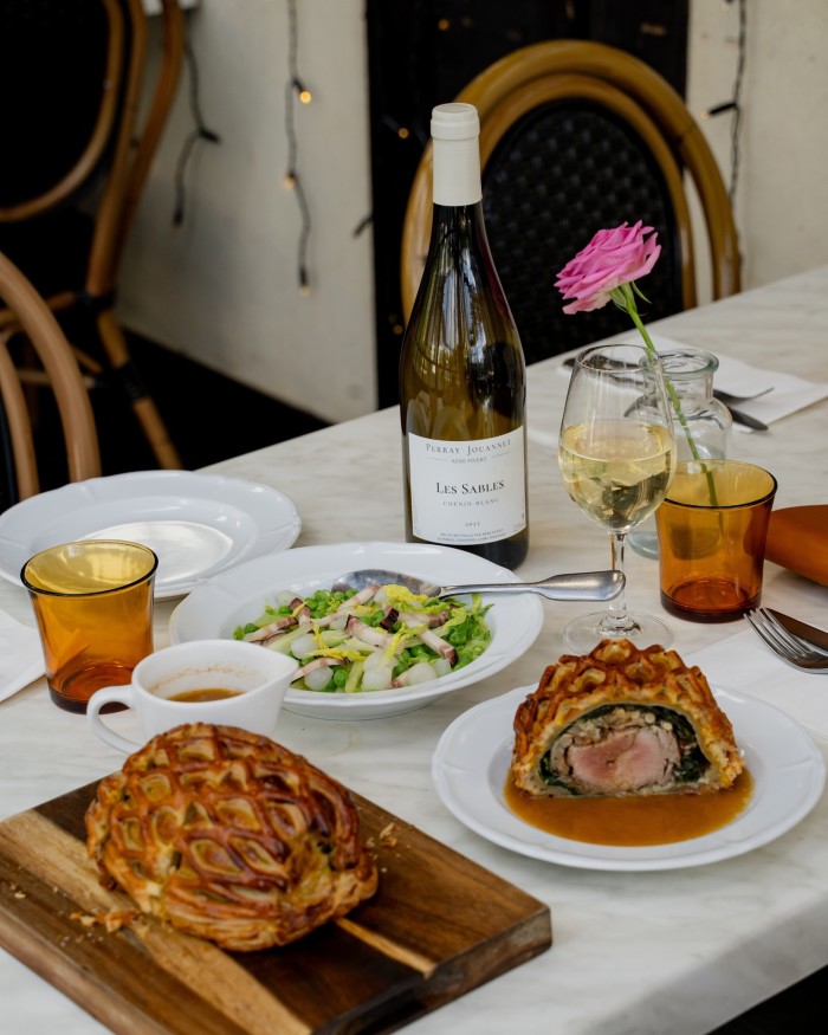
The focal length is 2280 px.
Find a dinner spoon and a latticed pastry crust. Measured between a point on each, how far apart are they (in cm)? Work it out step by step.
Dinner spoon: pixel (542, 587), depth ~ 142.1 cm
Latticed pastry crust: pixel (228, 836), depth ~ 112.4 cm
Difference across the image ~ 20.6 cm
Depth difference = 142.1 - 112.4 = 29.7 cm
Distance = sqrt(difference across the image**2 + depth difference**2) = sqrt(20.6**2 + 29.7**2) = 36.1 cm
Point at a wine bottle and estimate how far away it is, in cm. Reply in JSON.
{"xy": [464, 370], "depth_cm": 154.0}
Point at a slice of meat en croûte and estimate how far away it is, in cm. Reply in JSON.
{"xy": [622, 728], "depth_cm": 123.0}
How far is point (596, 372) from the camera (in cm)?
138.5
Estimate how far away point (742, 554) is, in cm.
145.3
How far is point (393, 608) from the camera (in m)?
1.413
